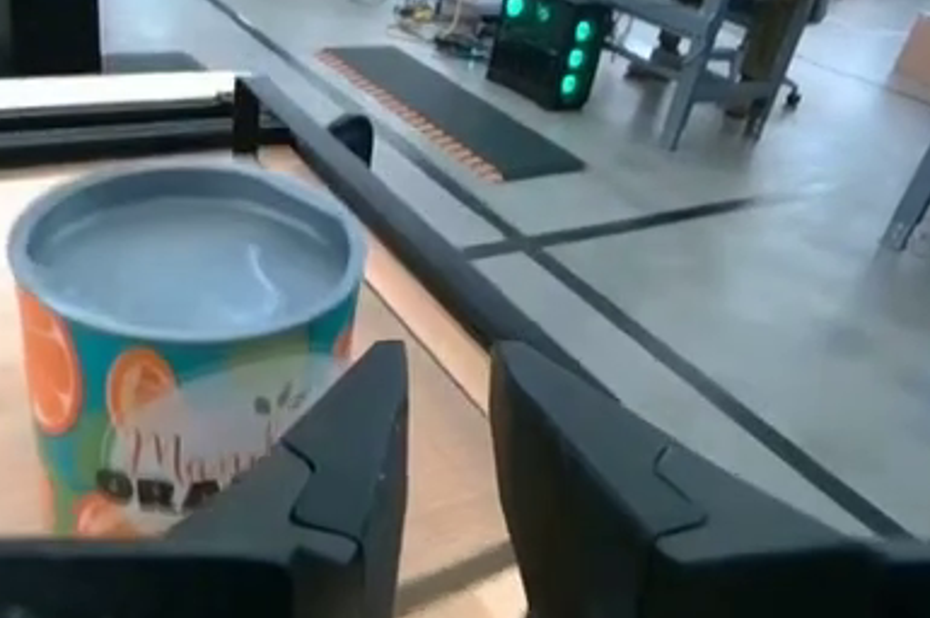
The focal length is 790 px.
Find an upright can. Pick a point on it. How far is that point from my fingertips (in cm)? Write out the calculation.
Where the fingertips would meet: pixel (457, 386), depth: about 10.9 cm
Upright can: pixel (182, 341), depth: about 12.2 cm
Forward = object depth - fingertip depth = 12.2 - 10.9 = 1.3 cm
Right of the fingertips: about -4.1 cm
Down from the fingertips: about -0.5 cm
Distance = sqrt(forward^2 + right^2 + down^2) = sqrt(1.3^2 + (-4.1)^2 + (-0.5)^2) = 4.3 cm
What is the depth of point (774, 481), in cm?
175.2
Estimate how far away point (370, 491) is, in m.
0.066
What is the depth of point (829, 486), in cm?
176.1
